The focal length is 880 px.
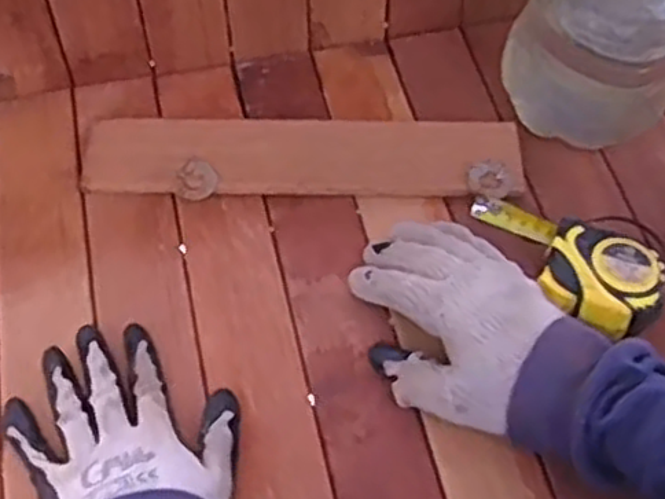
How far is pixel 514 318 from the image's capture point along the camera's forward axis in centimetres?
55.5

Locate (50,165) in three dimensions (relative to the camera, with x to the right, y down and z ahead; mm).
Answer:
(-217, -64, 666)

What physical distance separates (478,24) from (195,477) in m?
0.443

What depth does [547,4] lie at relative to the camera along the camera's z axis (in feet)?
1.951

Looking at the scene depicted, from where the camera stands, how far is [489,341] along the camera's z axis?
0.551 m

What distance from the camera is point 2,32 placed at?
656mm

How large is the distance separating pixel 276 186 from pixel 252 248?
0.169ft

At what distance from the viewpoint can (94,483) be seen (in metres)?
0.529

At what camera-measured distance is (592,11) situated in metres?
0.568

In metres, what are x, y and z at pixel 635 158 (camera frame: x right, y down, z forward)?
(0.236, -0.071, 0.690)

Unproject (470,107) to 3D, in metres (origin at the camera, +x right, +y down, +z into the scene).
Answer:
(0.111, -0.114, 0.704)

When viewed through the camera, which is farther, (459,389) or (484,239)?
(484,239)

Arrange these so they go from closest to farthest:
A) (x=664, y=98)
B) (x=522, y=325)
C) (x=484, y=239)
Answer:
(x=522, y=325)
(x=484, y=239)
(x=664, y=98)

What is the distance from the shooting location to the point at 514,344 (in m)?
0.550

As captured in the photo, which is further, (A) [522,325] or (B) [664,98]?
(B) [664,98]

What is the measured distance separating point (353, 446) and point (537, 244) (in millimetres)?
191

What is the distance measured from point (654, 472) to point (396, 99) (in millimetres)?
338

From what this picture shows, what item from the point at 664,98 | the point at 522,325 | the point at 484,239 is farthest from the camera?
the point at 664,98

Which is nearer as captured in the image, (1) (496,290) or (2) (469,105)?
(1) (496,290)

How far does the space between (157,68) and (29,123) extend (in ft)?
0.365

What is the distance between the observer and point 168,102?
70.6 cm

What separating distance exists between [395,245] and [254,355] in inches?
4.82

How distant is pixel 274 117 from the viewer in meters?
0.704
